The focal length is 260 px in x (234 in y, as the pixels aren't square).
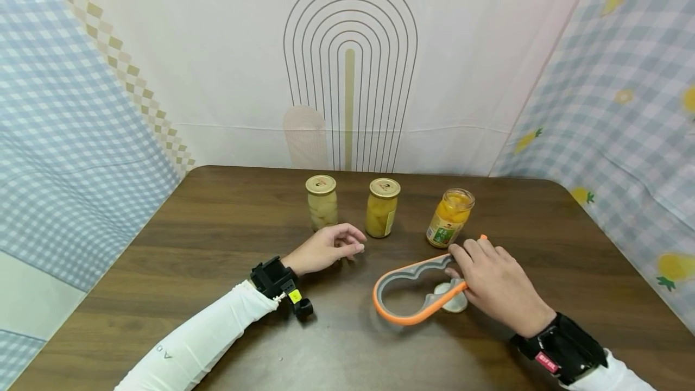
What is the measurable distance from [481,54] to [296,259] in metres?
0.52

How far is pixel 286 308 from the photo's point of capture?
0.43 m

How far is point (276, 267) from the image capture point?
1.287 feet

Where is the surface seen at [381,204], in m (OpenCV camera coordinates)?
(0.068, 0.018, 0.491)

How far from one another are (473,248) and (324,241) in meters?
0.23

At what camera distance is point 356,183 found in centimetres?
69.4

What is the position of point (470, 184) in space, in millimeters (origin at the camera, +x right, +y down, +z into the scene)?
(331, -35, 687)

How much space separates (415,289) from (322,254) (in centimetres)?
18.4

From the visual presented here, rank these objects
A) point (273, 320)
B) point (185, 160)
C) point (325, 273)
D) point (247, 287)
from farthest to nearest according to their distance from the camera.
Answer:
point (185, 160) > point (325, 273) > point (273, 320) > point (247, 287)

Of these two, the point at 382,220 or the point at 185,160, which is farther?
the point at 185,160

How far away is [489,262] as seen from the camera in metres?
0.37

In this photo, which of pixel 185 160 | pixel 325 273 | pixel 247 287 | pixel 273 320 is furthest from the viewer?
pixel 185 160

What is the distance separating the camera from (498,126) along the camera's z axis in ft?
1.99

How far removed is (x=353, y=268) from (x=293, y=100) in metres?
0.40

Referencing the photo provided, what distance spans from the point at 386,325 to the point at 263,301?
0.20 meters

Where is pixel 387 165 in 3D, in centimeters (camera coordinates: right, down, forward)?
(11.4, -8.9, 69.5)

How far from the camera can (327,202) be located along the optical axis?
1.618 feet

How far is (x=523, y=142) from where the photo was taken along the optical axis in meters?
0.63

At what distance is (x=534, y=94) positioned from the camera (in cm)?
51.8

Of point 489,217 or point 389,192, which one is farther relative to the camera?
point 489,217

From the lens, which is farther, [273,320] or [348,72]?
[348,72]

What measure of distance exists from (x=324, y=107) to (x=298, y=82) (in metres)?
0.07

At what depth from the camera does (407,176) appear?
0.72 metres
